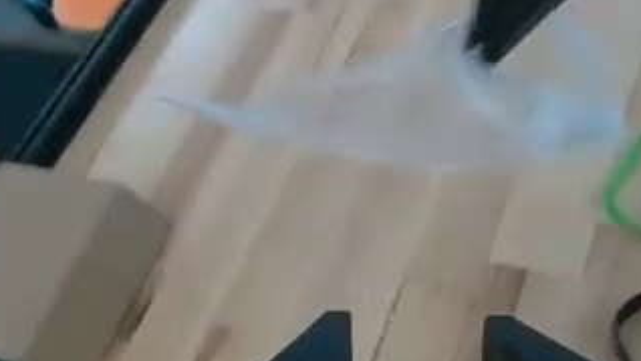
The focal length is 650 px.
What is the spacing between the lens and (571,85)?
35.3cm

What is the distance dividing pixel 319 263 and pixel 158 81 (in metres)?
0.215

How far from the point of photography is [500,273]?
30.3 cm

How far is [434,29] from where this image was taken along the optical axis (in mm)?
416

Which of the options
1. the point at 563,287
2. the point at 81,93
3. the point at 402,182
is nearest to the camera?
the point at 563,287

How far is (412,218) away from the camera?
340 mm

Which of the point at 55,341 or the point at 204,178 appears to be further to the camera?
the point at 204,178

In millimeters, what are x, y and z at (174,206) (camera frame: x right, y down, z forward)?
(-89, 17, 407)

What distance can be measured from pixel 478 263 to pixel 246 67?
8.95 inches

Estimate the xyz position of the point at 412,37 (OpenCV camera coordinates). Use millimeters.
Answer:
(59, -90, 420)

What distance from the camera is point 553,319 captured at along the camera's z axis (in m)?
0.281

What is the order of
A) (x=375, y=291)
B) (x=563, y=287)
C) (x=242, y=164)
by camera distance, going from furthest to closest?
(x=242, y=164), (x=375, y=291), (x=563, y=287)

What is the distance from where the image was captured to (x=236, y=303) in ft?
1.139

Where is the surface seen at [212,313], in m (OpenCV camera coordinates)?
(-0.057, 0.072, 0.349)

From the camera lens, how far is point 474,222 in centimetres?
32.5

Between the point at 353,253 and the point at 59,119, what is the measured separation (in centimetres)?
25.7

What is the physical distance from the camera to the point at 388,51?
0.420 metres

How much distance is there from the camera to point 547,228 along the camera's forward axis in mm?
308

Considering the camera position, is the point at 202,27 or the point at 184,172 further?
the point at 202,27

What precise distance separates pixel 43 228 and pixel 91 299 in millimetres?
48

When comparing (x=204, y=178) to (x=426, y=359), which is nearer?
(x=426, y=359)

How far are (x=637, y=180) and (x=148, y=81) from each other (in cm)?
33.9

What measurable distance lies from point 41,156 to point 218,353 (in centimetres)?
22.0
